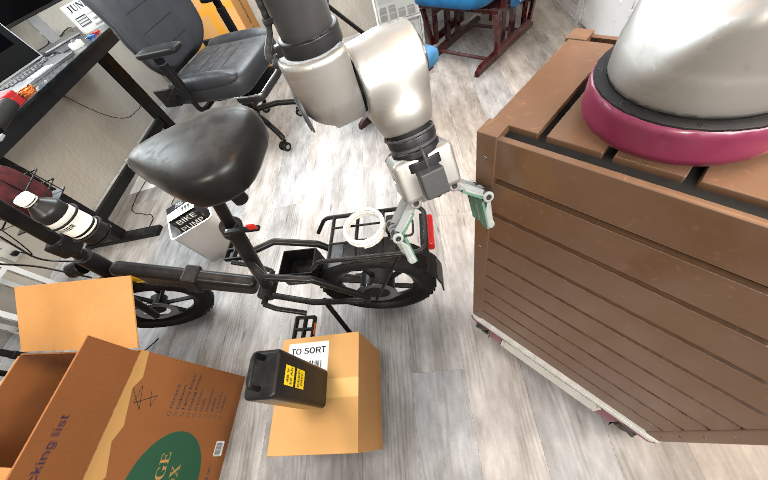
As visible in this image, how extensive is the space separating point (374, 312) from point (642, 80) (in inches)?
41.78

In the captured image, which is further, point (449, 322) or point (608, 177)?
point (449, 322)

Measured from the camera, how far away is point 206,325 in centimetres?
135.5

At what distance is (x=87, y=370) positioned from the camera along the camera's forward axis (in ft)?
2.153

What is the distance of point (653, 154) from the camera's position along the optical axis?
0.944ft

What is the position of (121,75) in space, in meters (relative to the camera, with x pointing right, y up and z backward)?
(-1.742, 1.092, -1.971)

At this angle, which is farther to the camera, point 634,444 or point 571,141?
point 634,444

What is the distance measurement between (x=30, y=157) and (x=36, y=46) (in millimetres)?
725

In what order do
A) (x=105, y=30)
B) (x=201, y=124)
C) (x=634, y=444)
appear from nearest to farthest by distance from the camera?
1. (x=201, y=124)
2. (x=634, y=444)
3. (x=105, y=30)

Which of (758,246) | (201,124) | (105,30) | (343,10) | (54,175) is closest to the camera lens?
(758,246)

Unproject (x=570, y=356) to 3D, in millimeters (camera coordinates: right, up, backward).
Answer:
(435, -272, -693)

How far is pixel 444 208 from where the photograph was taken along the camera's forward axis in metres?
1.393

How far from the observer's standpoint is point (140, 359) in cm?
80.0

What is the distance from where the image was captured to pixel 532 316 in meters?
0.668

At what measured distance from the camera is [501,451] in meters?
0.871

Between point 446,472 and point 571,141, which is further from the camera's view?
point 446,472

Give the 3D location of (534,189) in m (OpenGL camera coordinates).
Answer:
(0.196, 0.066, -0.386)

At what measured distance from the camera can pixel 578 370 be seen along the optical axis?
28.03 inches

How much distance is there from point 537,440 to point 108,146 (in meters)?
3.010

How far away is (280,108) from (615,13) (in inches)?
84.68

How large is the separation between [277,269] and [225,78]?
39.47 inches

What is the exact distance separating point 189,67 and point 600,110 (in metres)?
2.114

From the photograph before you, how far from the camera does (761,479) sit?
2.383 feet
